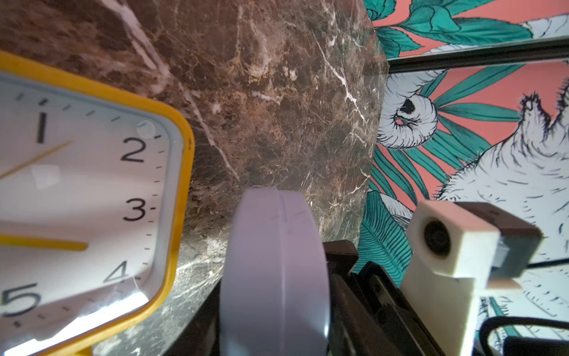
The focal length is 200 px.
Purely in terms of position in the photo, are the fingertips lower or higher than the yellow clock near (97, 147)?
lower
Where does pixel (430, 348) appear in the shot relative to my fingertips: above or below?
below
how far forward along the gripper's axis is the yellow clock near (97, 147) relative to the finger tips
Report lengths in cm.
approx. 1.6 centimetres
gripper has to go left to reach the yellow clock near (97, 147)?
yes
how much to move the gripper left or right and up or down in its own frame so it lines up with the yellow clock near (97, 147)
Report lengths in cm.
7.5 centimetres left / 6.0 centimetres up
